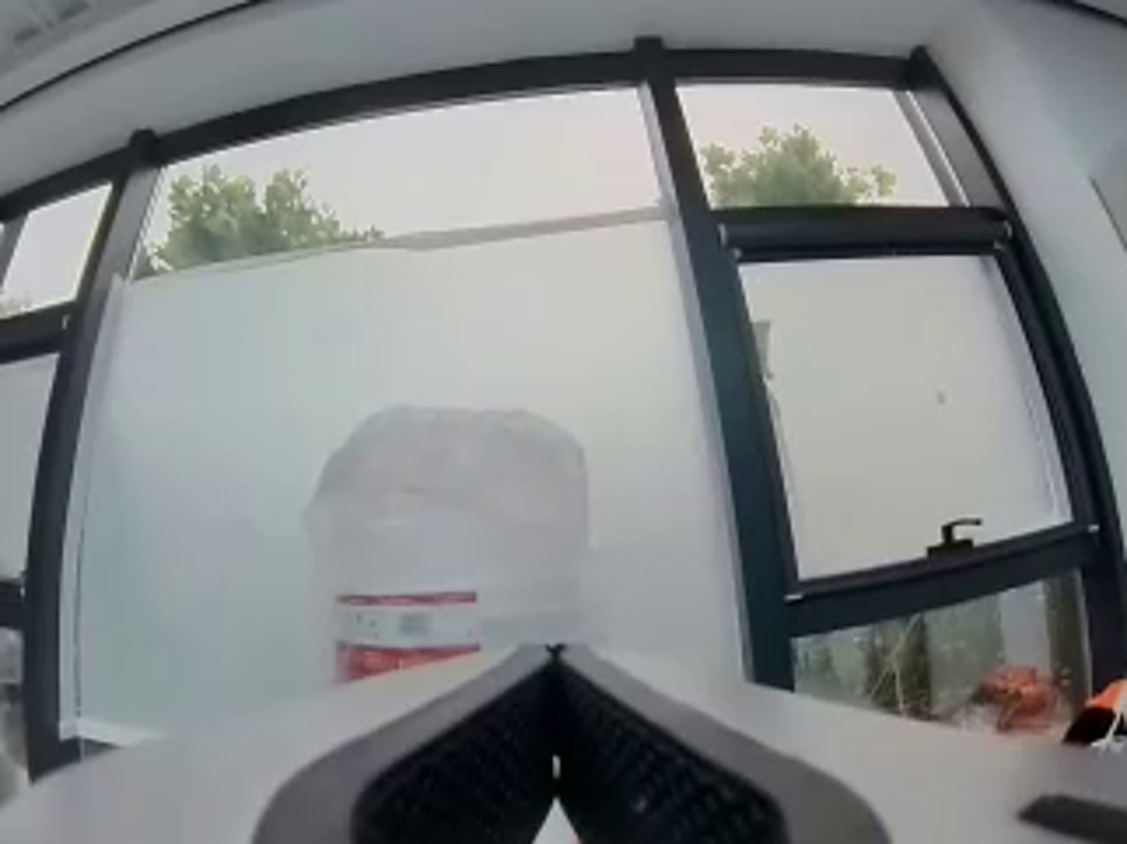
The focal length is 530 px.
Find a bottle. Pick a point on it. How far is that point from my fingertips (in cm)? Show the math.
Where the fingertips would meet: at (582, 631), depth ≈ 11.0 cm
Bottle: at (453, 537), depth ≈ 41.1 cm
Ahead = object depth − fingertip depth = 41.1 − 11.0 = 30.1 cm
Right of the fingertips ≈ -8.3 cm
Down from the fingertips ≈ 6.6 cm
Total distance = √(ahead² + right² + down²) = √(30.1² + (-8.3)² + 6.6²) = 31.9 cm
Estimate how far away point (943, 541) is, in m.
0.935
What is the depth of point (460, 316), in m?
1.221
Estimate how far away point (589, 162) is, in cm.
136.4
